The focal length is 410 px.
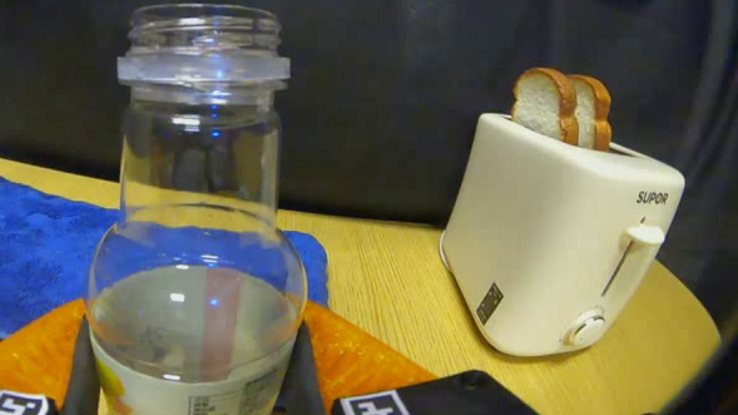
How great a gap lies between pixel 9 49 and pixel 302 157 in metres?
0.381

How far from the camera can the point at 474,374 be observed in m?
0.097

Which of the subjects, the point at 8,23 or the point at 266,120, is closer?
the point at 266,120

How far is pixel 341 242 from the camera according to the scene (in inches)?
16.49

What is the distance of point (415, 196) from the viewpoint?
1.485ft

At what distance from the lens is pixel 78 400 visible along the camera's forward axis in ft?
0.226

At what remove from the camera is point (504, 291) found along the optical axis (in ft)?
0.902

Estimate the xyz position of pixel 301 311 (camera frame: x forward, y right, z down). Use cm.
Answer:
(11.2, -1.7, 3.4)

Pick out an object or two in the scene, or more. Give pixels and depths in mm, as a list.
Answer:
- wooden counter (397, 295): 343 mm

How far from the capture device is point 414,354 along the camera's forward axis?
0.272 m

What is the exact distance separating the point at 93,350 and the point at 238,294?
1.97 inches

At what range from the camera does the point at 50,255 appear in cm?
20.4

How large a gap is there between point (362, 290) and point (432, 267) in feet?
0.304

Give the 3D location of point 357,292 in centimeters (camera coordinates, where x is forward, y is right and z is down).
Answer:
(33.5, -0.5, 8.1)

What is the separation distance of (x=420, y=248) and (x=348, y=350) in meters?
0.323

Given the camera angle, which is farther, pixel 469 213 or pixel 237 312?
pixel 469 213

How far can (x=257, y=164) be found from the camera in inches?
3.39

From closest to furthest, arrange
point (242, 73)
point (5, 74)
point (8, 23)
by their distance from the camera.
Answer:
point (242, 73)
point (8, 23)
point (5, 74)
